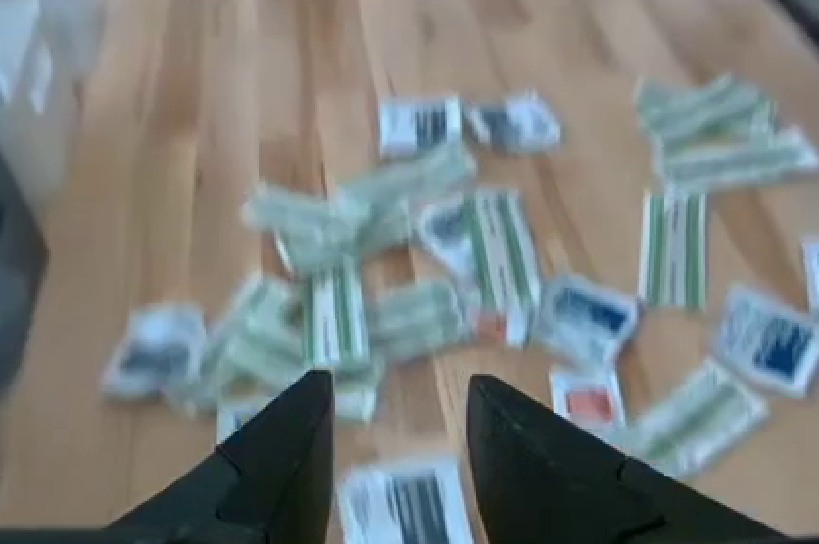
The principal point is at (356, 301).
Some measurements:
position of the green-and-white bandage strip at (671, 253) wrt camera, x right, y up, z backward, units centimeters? 17.7, 2.7, -35.3
